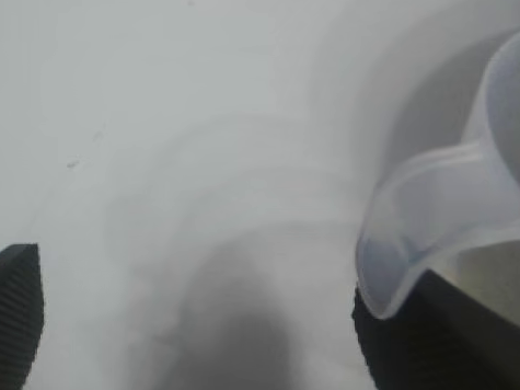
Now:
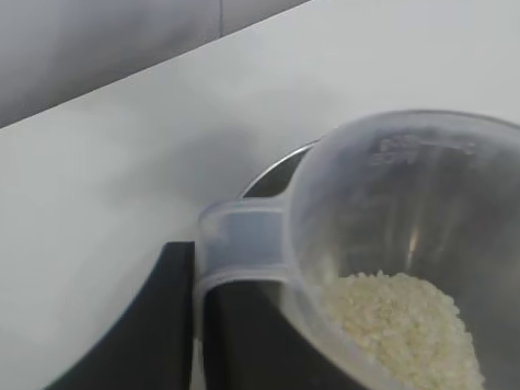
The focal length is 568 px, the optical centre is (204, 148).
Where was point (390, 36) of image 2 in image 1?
out of view
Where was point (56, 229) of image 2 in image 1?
out of view
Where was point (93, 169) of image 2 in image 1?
out of view
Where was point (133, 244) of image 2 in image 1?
out of view
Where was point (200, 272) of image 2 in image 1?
on the gripper
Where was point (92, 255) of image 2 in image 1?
out of view
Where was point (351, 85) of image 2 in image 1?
out of view
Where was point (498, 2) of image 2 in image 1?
out of view
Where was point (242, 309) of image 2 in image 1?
on the gripper
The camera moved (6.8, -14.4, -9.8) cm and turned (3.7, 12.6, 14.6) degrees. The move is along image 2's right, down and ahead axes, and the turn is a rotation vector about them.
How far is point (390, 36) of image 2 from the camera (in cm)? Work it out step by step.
Same point in image 1: out of view, so can't triangulate
Depth ≈ 48.2 cm
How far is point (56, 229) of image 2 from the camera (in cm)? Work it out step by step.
Same point in image 1: out of view, so can't triangulate
Depth ≈ 38.6 cm
